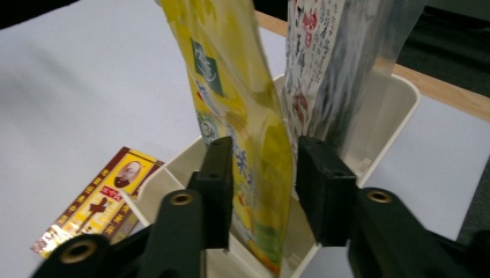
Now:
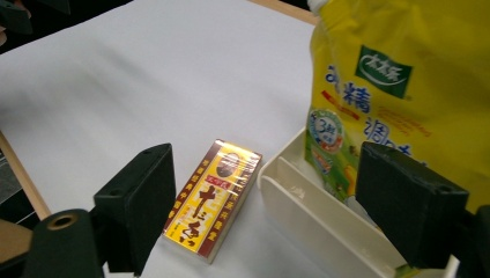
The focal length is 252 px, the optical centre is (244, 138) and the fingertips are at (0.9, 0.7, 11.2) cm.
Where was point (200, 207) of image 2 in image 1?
[87, 221]
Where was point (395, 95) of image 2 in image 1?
[218, 93]
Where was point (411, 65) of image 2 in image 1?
[214, 58]
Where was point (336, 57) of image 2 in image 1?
[184, 51]
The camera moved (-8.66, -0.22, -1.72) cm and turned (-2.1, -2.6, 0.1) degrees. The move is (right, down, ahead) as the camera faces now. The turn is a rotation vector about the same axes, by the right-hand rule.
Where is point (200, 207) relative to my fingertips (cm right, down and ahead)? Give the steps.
Match in image 1: (87, 221)
Lens distortion: small
With the camera's turn undone = (87, 221) rotated by (2.1, 2.6, -0.1) degrees = (104, 209)
Disparity in x = 104 − 200 = -96 px
Pixels from centre = 104 − 244 = -140 px
Depth = (focal length × move right − pixels from centre × move ahead) ÷ disparity = (252 × (-8.66) − (-140) × (-1.72)) ÷ (-96) = (-2182.32 − 240.8) ÷ (-96) = -2423.12 ÷ (-96) = 25.2 cm
Right of the camera = (x − centre x) × depth ÷ focal length = (200 − 244) × 25.2 ÷ 252 = -4.4 cm
Down from the camera = (y − centre y) × depth ÷ focal length = (207 − 138) × 25.2 ÷ 252 = 6.9 cm
Offset = (right, down, depth) − fingertips = (-4.4, 6.9, 25.2) − (0.9, 0.7, 11.2) = (-5.3, 6.2, 14.0) cm
Would closing now pinch that exact spot? no
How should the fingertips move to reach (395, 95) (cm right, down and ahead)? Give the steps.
Match in image 1: (218, 93)
Lens distortion: small
With the camera's turn undone = (218, 93) rotated by (2.1, 2.6, -0.1) degrees = (229, 84)
Disparity in x = 229 − 395 = -166 px
Pixels from centre = 229 − 244 = -15 px
Depth = (focal length × move right − pixels from centre × move ahead) ÷ disparity = (252 × (-8.66) − (-15) × (-1.72)) ÷ (-166) = (-2182.32 − 25.8) ÷ (-166) = -2208.12 ÷ (-166) = 13.3 cm
Right of the camera = (x − centre x) × depth ÷ focal length = (395 − 244) × 13.3 ÷ 252 = 8.0 cm
Down from the camera = (y − centre y) × depth ÷ focal length = (95 − 138) × 13.3 ÷ 252 = -2.3 cm
Offset = (right, down, depth) − fingertips = (8.0, -2.3, 13.3) − (0.9, 0.7, 11.2) = (7.1, -3.0, 2.1) cm
Would closing now pinch that exact spot? no
